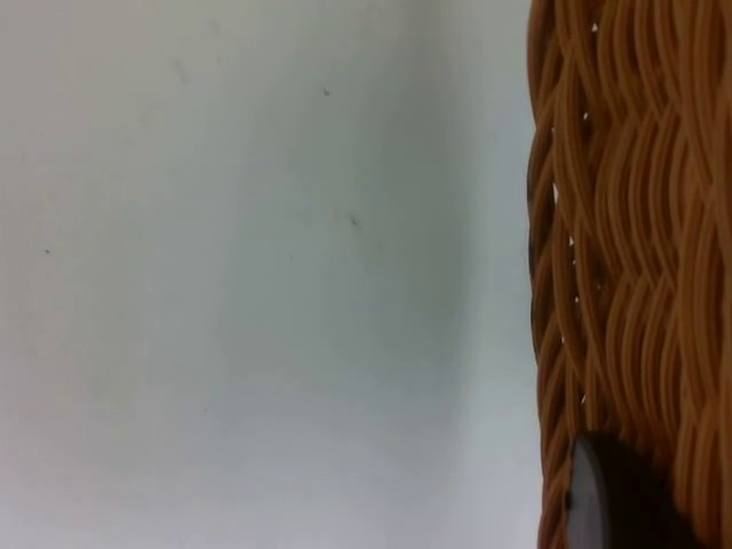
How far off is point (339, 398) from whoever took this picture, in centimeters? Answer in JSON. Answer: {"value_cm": 31.6}
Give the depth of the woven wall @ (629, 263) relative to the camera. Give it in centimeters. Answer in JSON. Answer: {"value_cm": 9.8}
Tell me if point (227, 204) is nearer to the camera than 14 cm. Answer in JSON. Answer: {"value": false}
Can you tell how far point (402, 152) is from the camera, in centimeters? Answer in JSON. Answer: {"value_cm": 34.0}
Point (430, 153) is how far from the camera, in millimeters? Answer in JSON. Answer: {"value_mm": 350}
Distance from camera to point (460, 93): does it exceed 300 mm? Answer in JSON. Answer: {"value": true}
